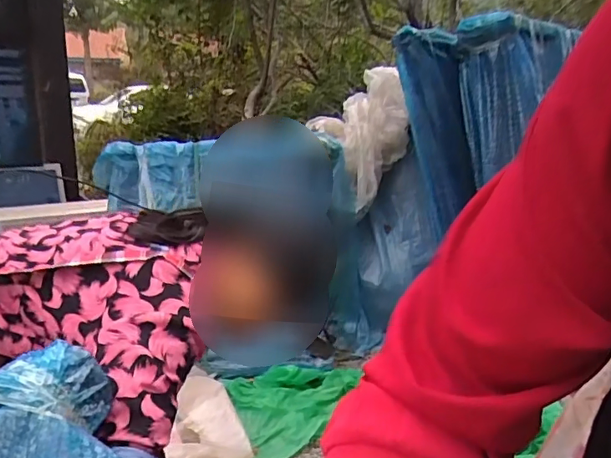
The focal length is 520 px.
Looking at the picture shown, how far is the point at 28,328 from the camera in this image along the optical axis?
0.775 meters

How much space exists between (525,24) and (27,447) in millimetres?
2211

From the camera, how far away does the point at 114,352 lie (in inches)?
28.44

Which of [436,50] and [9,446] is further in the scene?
[436,50]

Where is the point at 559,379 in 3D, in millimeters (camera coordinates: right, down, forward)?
(138, 82, 283)

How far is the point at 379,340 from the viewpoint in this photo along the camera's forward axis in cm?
225.7

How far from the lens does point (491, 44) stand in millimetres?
2085

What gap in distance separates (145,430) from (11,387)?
17.8cm

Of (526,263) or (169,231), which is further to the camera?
(169,231)

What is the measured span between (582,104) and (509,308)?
104 millimetres

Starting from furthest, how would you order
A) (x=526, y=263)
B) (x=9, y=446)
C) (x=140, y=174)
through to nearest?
(x=140, y=174)
(x=9, y=446)
(x=526, y=263)

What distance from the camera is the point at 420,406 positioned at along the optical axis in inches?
11.30

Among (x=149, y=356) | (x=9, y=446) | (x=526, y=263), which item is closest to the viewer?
(x=526, y=263)

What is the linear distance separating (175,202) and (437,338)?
1.864 metres

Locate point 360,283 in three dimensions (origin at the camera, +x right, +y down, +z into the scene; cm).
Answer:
(24.0, 24.0, 227.5)

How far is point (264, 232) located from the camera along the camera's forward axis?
208.8 centimetres

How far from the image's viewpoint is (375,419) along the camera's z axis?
292 millimetres

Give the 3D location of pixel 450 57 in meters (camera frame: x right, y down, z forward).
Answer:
(0.658, -0.781, 2.437)

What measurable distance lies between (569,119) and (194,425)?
61.52 inches

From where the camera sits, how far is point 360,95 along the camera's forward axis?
8.102 ft

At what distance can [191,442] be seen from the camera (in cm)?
149.2

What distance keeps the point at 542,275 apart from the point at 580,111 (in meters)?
0.077

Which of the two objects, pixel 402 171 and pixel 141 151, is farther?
pixel 402 171
